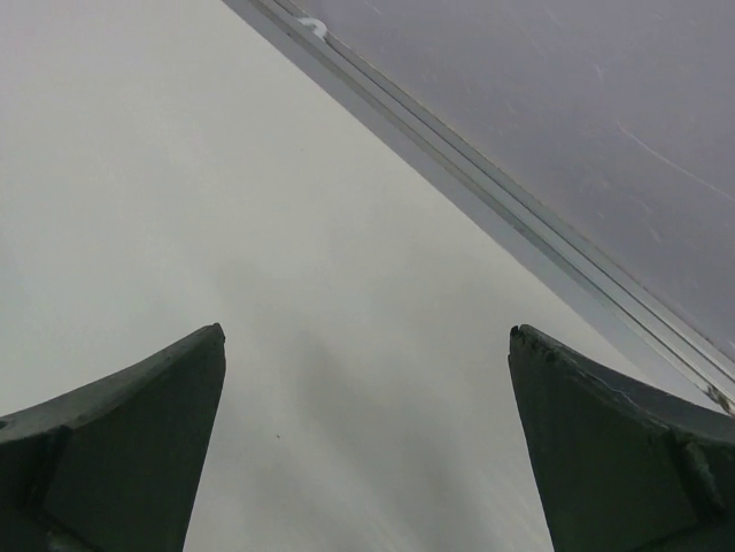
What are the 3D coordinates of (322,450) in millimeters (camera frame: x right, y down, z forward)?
(-19, 75, 213)

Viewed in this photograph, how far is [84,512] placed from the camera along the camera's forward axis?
77 mm

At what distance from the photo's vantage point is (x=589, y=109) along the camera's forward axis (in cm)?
28.1

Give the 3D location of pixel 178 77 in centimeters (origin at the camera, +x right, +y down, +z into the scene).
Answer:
(-13.3, -14.0, 35.1)

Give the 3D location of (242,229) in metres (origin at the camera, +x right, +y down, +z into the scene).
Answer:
(-0.069, -0.026, 0.278)

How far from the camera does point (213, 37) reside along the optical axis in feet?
1.25

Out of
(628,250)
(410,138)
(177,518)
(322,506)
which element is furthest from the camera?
(410,138)

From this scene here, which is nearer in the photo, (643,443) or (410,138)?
(643,443)

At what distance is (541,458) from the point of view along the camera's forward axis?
0.397ft

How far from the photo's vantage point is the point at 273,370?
0.23 metres

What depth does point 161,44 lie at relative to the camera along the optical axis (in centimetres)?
37.2

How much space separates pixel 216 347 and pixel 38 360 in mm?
141

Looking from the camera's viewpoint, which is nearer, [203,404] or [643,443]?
[643,443]

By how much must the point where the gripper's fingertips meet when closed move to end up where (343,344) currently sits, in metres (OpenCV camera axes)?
(-0.011, 0.016, 0.093)

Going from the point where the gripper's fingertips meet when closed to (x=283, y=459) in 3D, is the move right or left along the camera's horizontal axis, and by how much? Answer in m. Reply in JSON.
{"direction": "left", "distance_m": 0.035}

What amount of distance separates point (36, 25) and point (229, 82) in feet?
0.54

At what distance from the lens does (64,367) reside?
0.23 meters

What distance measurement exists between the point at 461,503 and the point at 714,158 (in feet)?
0.67

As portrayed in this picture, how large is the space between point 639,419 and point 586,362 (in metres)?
0.03

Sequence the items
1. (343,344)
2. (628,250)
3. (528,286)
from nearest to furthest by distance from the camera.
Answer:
1. (343,344)
2. (528,286)
3. (628,250)

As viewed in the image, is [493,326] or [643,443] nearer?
[643,443]

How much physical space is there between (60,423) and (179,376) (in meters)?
0.04

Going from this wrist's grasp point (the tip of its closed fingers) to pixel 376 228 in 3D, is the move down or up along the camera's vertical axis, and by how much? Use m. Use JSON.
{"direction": "up", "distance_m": 0.044}

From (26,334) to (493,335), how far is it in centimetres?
22.6

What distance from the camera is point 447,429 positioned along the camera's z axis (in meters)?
0.22

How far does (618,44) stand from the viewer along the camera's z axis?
250mm

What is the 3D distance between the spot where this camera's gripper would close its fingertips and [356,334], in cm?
9.7
